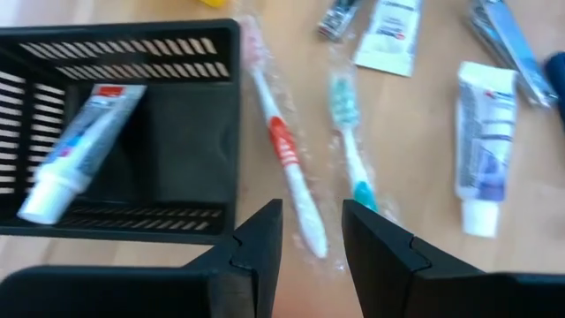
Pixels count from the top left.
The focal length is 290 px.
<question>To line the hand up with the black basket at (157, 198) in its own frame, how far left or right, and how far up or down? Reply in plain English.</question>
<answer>Aligning the claw with the black basket at (157, 198) in the tool frame takes 9.8 centimetres left and 3.5 centimetres down.</answer>
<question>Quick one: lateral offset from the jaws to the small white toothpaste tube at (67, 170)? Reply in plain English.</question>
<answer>To be in line with the small white toothpaste tube at (67, 170), the fingertips should slide 12.7 centimetres left.</answer>
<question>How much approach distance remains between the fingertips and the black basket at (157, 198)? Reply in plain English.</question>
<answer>The black basket at (157, 198) lies ahead of the gripper tips, along the gripper axis, by 7.9 centimetres.</answer>
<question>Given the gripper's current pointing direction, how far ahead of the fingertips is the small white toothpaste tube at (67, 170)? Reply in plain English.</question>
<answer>Moving straight along its axis, the tool tip reaches the level of the small white toothpaste tube at (67, 170) after 4.4 centimetres.</answer>
